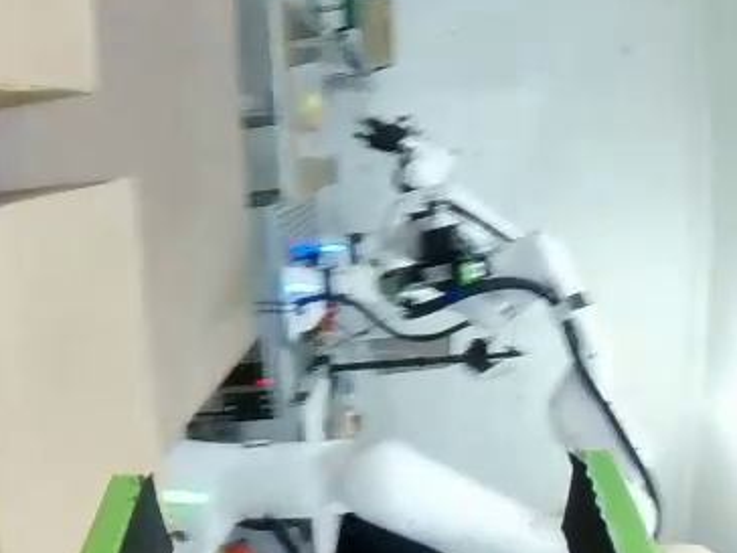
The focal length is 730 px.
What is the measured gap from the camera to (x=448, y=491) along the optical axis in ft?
3.108

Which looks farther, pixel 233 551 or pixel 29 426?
pixel 233 551

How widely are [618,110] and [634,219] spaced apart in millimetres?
568

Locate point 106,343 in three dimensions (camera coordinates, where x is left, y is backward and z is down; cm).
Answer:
(15.5, -41.6, 4.0)

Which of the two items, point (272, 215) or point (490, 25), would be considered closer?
point (272, 215)

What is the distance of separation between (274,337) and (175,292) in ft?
5.171

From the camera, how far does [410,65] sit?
360.9 centimetres

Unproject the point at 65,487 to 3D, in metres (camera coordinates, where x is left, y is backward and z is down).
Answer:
(0.160, -0.357, 0.112)

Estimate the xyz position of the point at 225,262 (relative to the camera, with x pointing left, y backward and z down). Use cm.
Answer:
(19.0, -96.6, -1.9)

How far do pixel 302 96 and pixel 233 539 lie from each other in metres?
1.497

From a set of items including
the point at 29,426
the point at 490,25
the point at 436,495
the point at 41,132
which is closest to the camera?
the point at 29,426

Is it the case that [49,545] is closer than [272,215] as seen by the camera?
Yes

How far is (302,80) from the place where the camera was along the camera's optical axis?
7.331ft

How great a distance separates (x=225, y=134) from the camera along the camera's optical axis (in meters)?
0.992

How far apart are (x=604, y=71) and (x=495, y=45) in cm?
58.0

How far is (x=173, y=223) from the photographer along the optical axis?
0.761 meters

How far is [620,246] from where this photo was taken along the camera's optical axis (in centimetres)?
364.0

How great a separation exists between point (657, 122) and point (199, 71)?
10.553ft

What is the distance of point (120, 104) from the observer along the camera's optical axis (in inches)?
24.82

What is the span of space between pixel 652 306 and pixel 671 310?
0.106m

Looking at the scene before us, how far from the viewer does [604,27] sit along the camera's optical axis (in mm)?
3508

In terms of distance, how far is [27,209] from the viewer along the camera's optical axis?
1.048ft

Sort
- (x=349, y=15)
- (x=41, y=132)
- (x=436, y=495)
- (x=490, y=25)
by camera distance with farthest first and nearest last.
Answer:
(x=490, y=25)
(x=349, y=15)
(x=436, y=495)
(x=41, y=132)
